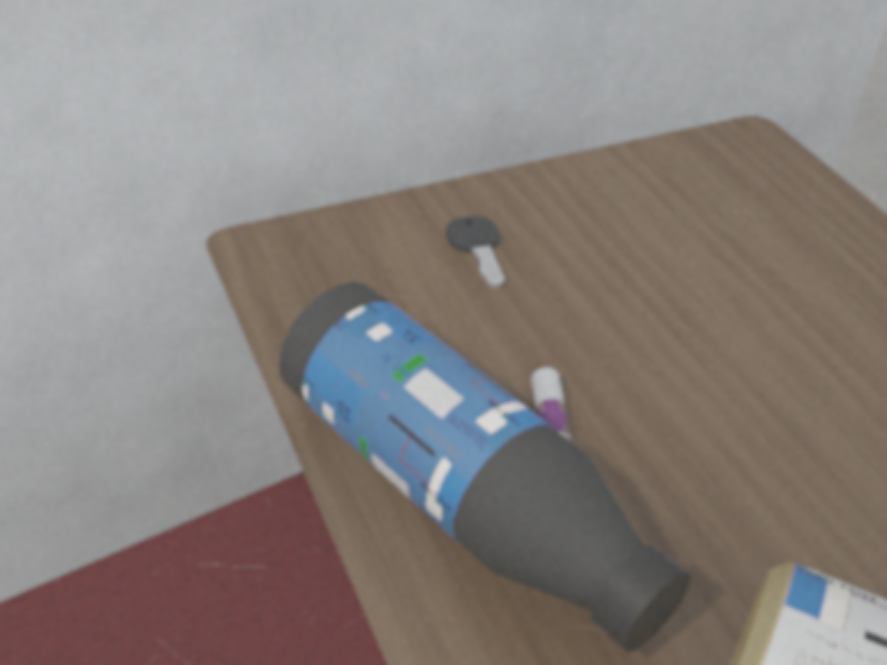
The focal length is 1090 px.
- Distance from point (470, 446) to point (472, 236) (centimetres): 17
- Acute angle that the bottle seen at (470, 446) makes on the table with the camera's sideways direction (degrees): 47
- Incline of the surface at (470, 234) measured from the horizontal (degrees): 1
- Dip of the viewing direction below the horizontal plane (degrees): 42
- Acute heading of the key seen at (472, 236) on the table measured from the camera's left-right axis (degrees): 76
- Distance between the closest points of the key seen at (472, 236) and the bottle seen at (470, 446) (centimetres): 7
